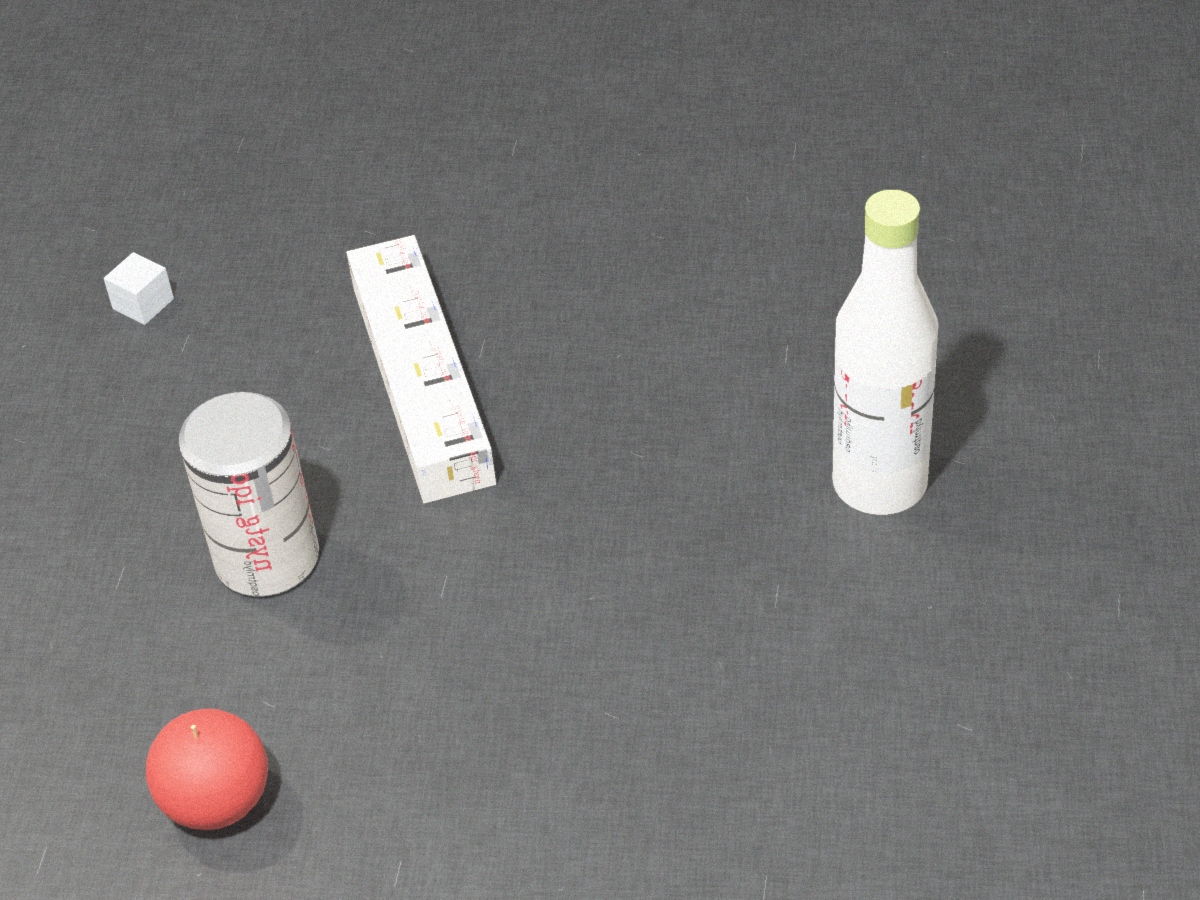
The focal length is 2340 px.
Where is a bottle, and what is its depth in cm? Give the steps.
Position in the image: (885, 367)
Opposite edges: (835, 350), (936, 354)
Size in the image = √((936 - 835)² + (354 - 350)²) = 101 px
Real size ≈ 5.9 cm
Distance from the camera = focal length × real size / size in the image = 2340 × 5.9 / 101 = 136.7 cm
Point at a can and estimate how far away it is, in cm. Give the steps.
Position in the image: (250, 493)
Opposite edges: (197, 507), (303, 481)
Size in the image = √((303 - 197)² + (507 - 481)²) = 109 px
Real size ≈ 6.4 cm
Distance from the camera = focal length × real size / size in the image = 2340 × 6.4 / 109 = 137.4 cm
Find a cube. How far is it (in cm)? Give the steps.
Position in the image: (138, 288)
Opposite edges: (115, 309), (162, 267)
Size in the image = √((162 - 115)² + (309 - 267)²) = 63 px
Real size ≈ 4.5 cm
Distance from the camera = focal length × real size / size in the image = 2340 × 4.5 / 63 = 167.1 cm
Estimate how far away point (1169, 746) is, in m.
1.336
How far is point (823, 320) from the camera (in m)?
1.580
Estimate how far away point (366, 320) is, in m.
1.579
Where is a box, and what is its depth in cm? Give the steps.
Position in the image: (421, 370)
Opposite edges: (384, 380), (457, 356)
Size in the image = √((457 - 384)² + (380 - 356)²) = 77 px
Real size ≈ 5.0 cm
Distance from the camera = focal length × real size / size in the image = 2340 × 5.0 / 77 = 151.9 cm
